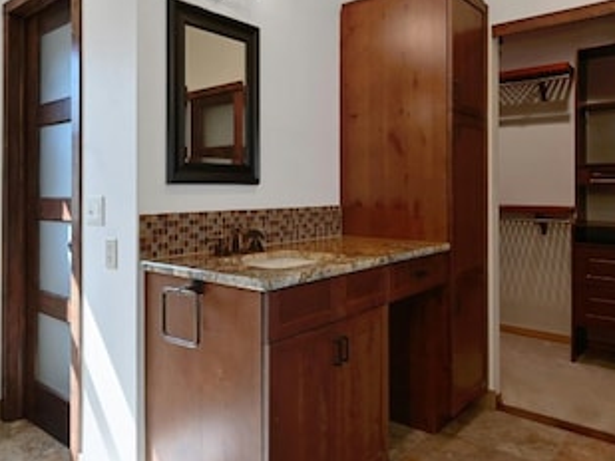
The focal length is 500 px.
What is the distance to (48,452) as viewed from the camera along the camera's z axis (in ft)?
7.49

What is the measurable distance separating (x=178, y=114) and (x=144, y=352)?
0.96 m

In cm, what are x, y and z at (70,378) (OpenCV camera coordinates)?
(-113, 70, 224)

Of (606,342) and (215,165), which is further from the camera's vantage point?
(606,342)

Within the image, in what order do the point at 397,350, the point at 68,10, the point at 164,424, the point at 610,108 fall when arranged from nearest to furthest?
the point at 164,424, the point at 68,10, the point at 397,350, the point at 610,108

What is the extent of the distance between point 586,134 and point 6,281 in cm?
440

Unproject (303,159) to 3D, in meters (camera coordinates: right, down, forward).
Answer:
(-0.05, -0.39, 2.73)

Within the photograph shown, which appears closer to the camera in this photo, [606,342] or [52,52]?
[52,52]

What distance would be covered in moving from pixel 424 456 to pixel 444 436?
271 millimetres

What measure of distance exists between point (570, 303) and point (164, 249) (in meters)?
3.62

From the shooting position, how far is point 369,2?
2.87 meters

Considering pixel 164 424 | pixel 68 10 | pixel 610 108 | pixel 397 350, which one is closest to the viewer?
pixel 164 424

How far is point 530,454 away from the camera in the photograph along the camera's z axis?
279 cm

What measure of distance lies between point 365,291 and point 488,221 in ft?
4.77

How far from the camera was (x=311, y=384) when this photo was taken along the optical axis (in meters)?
1.79

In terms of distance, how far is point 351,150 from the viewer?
3015mm

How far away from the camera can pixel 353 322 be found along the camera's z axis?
2.01 meters

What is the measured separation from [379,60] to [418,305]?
1.33 metres

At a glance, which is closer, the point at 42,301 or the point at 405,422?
the point at 42,301

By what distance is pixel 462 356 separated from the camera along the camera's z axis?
3.00 meters

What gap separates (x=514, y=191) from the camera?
191 inches

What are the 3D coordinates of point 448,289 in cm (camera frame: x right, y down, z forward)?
(66, 28, 281)

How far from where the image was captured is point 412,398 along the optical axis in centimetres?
293
